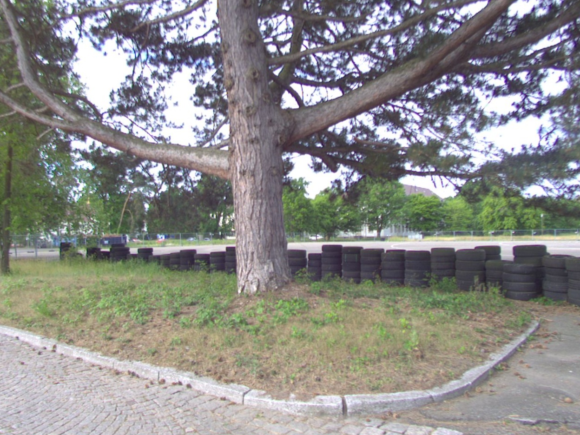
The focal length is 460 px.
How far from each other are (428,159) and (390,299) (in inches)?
96.6

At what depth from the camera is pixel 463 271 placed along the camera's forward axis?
11634 millimetres

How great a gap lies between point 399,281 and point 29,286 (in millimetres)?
9735

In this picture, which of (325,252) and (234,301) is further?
(325,252)

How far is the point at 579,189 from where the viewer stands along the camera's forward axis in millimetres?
10972

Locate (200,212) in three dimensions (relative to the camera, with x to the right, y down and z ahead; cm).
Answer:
(-271, -16, 1387)

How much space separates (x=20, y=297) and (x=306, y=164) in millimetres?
8046

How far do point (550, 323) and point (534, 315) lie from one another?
0.24 metres

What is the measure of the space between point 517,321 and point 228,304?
413 cm

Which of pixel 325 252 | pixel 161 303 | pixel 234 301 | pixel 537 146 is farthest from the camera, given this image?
pixel 325 252

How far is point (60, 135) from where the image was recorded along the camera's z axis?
45.5 feet

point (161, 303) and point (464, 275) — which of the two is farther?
point (464, 275)

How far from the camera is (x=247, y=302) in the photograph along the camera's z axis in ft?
23.8

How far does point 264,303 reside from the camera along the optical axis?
22.4 feet

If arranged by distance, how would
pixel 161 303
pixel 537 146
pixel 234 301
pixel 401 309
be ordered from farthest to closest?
pixel 537 146 → pixel 161 303 → pixel 234 301 → pixel 401 309

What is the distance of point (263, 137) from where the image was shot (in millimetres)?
7770

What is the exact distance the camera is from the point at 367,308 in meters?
6.87

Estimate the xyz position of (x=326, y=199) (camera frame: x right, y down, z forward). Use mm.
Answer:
(1043, -494, 13542)

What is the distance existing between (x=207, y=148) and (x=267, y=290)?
5043mm

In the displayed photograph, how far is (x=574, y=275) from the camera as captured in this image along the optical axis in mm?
9294

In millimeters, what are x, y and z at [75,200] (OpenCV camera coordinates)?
(-9348, -729, 19494)

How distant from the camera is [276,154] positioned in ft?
26.2

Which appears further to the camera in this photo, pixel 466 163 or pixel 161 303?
pixel 161 303
